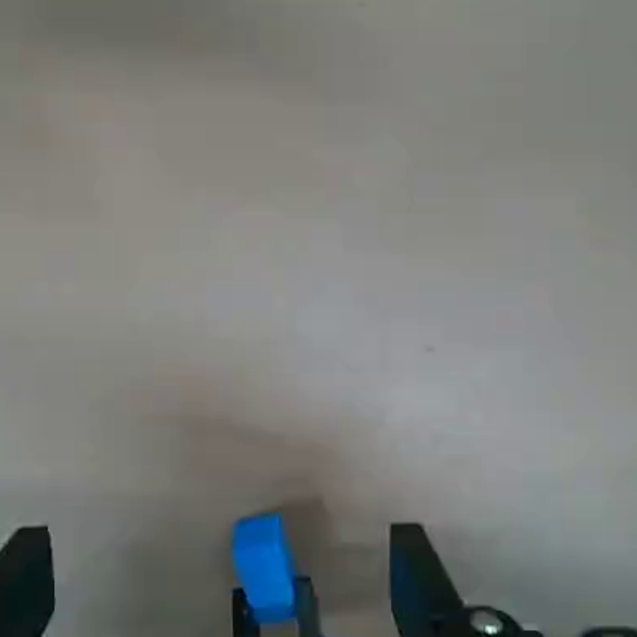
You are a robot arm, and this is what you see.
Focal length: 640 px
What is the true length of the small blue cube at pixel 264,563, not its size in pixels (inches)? Approximately 1.6 inches
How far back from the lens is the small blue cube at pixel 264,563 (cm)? Approximately 24.7 centimeters
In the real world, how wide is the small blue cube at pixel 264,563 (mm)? Approximately 22 millimeters
